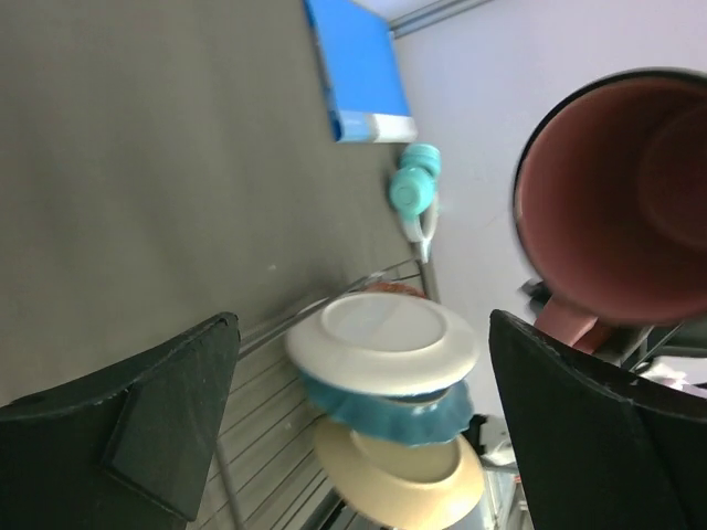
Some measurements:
- Which direction, left or right, would the glossy pink-red ceramic mug travel in this view if relocated farther from the gripper on the same side?
(a) right
(b) left
- (a) right
- If the gripper must move away from the glossy pink-red ceramic mug, should it shift right or left in this view?
(a) left
(b) right
- (a) left
